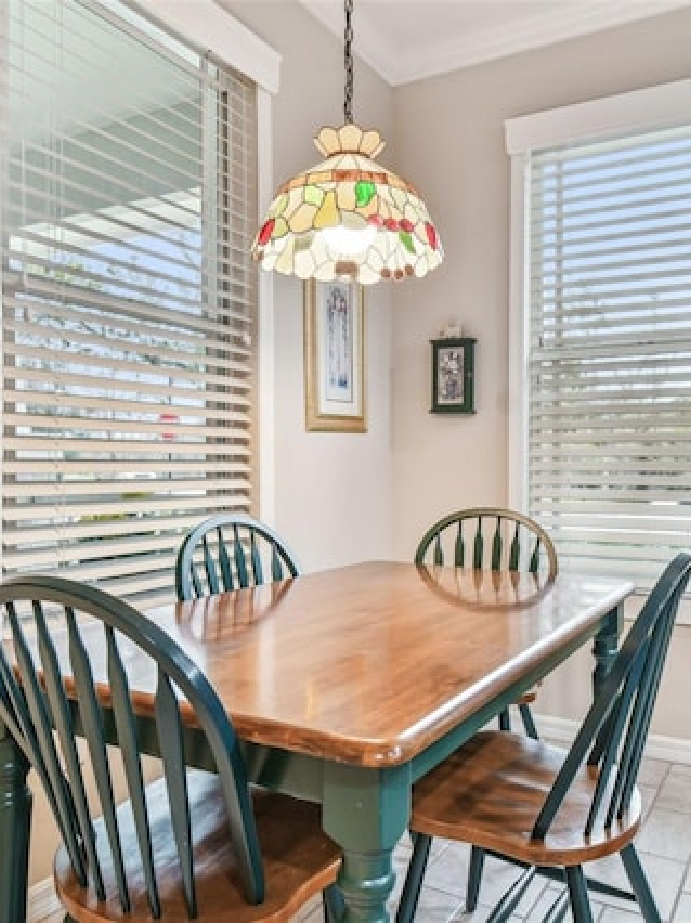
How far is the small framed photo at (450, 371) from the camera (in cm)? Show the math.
Opposite edges: (453, 337), (452, 414)
Actual span ≈ 32.6 cm
Apparent span = √((453 − 452)² + (414 − 337)²) = 77 px
Focal length ≈ 780 px
Depth = focal length × actual span ÷ apparent span = 780 × 32.6 ÷ 77 = 330.2 cm
